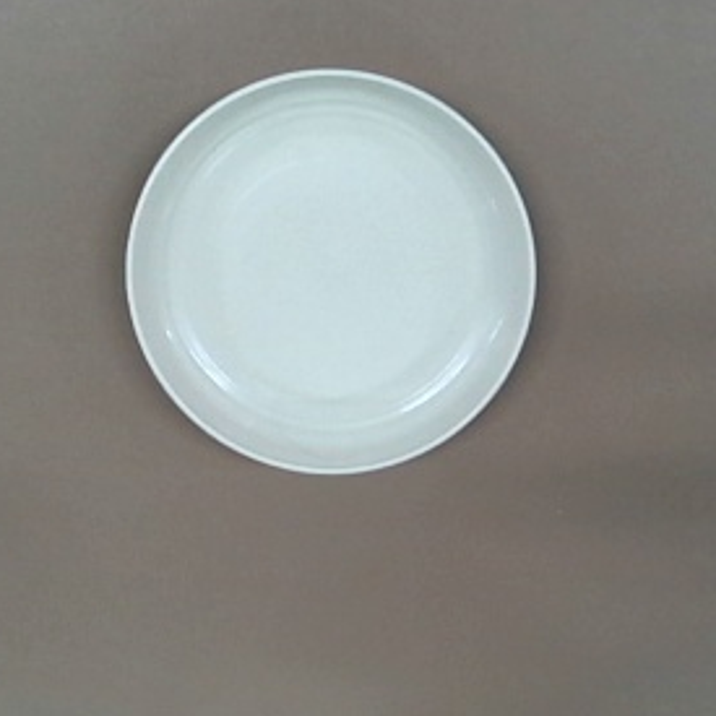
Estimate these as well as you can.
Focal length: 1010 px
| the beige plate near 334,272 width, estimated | 20 cm |
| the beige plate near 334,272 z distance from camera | 51 cm |
